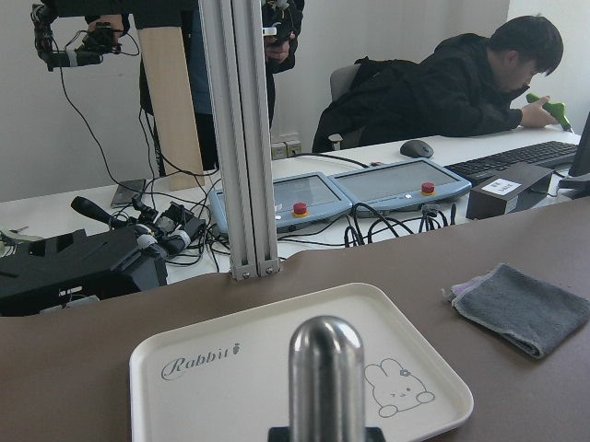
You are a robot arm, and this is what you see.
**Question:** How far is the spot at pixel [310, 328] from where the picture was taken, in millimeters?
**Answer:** 119

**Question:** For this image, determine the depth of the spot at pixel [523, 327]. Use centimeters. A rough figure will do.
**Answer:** 48

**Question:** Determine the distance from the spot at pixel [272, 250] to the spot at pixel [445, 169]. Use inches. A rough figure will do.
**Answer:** 27

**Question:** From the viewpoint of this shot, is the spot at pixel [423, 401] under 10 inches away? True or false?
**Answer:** false

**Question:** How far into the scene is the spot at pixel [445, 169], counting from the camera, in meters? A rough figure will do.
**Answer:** 1.10

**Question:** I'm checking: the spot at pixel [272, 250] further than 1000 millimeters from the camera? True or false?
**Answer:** false

